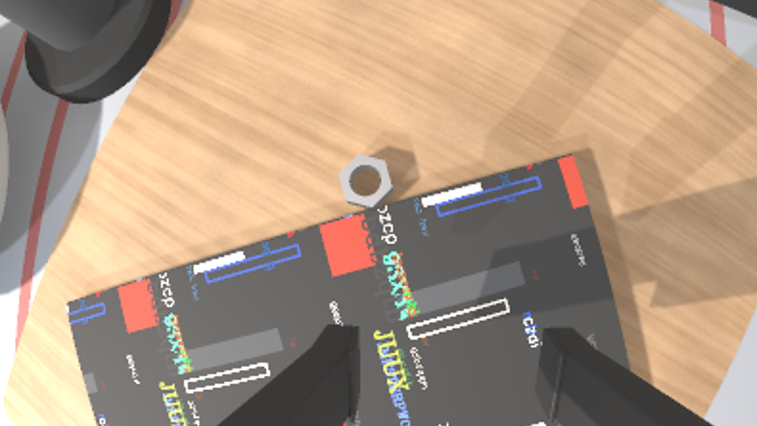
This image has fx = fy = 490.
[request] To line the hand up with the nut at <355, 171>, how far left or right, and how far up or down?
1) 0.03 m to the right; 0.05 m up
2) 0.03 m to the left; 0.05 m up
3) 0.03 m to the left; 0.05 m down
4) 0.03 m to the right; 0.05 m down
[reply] 2
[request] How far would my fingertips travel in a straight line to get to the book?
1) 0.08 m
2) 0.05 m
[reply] 2
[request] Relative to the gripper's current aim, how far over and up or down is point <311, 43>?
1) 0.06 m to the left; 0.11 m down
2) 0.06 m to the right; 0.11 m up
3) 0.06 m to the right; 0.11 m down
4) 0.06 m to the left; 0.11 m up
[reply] 4
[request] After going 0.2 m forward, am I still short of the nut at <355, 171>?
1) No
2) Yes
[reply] 1
